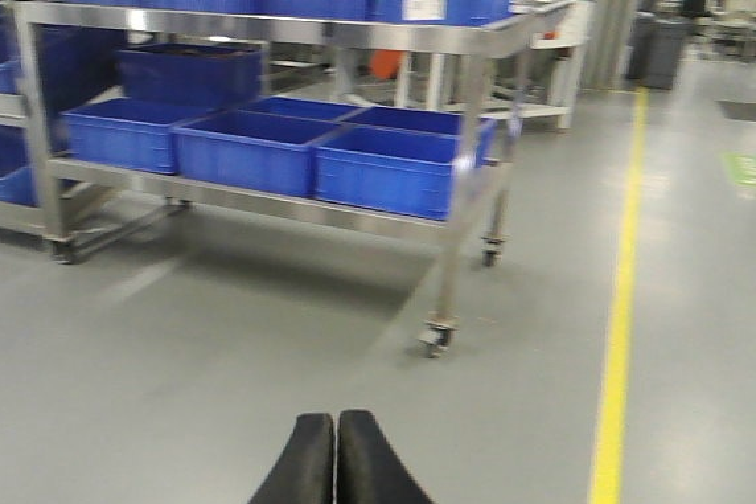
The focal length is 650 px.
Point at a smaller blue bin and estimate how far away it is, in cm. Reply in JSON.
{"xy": [320, 109], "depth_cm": 253.6}
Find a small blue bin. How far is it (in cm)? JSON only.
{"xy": [251, 151], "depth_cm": 202.8}
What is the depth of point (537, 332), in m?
2.100
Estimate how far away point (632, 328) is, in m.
2.135
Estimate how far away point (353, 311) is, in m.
2.206
